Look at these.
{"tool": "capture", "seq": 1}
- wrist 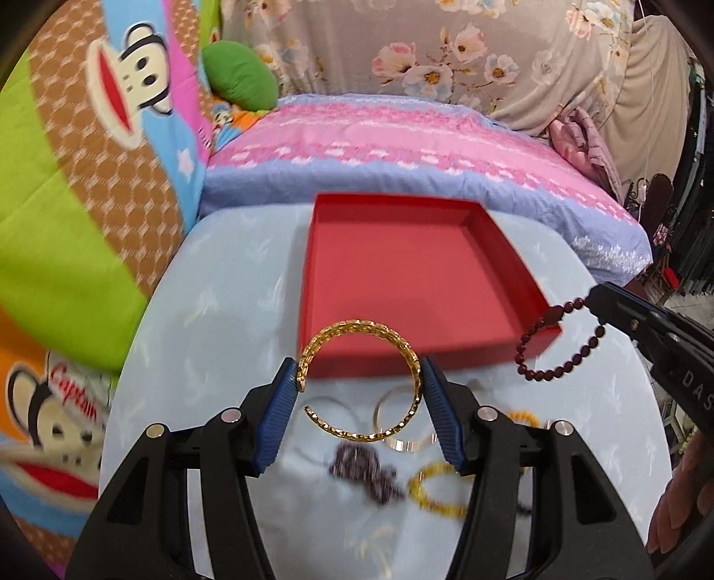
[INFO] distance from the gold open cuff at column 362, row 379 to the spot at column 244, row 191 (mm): 388
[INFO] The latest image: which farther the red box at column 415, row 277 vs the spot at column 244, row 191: spot at column 244, row 191
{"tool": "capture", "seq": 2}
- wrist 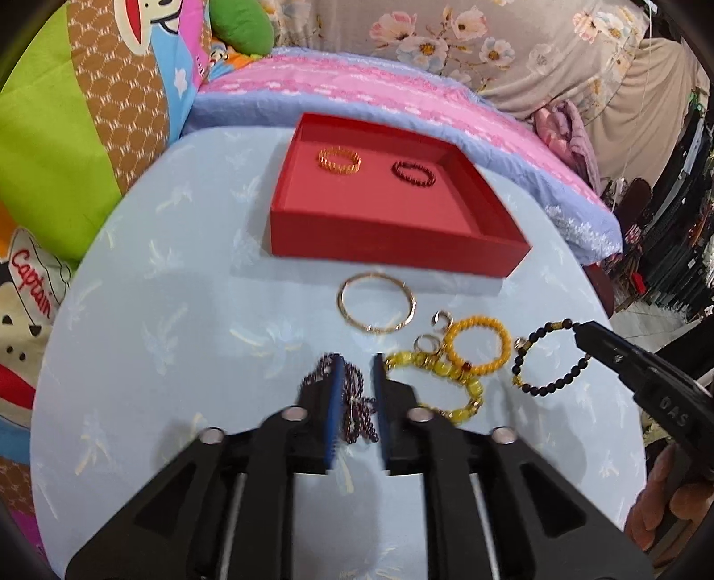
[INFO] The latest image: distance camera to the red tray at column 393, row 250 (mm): 222
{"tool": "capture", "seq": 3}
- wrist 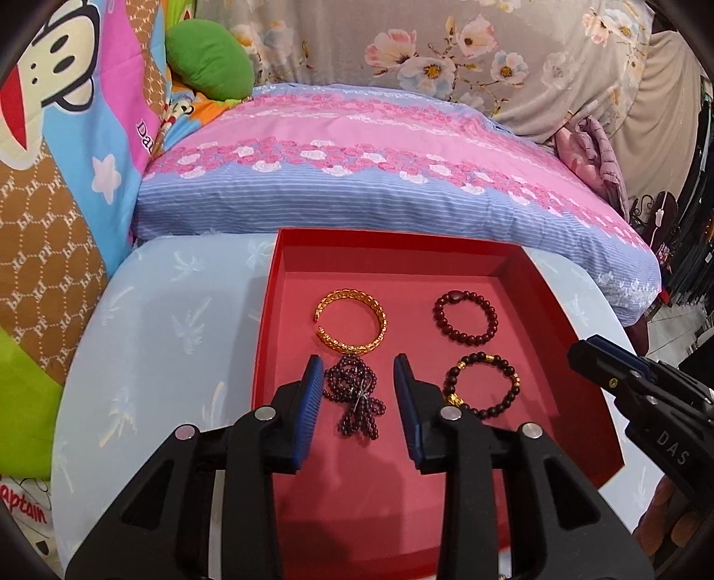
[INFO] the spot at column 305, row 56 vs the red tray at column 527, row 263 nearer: red tray at column 527, row 263
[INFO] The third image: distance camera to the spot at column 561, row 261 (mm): 333
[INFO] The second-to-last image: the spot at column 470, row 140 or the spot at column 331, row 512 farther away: spot at column 470, row 140
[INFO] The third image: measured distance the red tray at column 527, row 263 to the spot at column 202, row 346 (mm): 304
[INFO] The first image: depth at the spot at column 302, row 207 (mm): 415
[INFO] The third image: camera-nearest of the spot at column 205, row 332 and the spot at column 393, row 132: spot at column 205, row 332
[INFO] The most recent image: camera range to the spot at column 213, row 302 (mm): 215
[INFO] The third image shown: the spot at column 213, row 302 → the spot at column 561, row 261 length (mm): 455
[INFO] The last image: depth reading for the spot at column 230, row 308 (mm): 213
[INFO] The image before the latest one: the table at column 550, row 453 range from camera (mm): 160
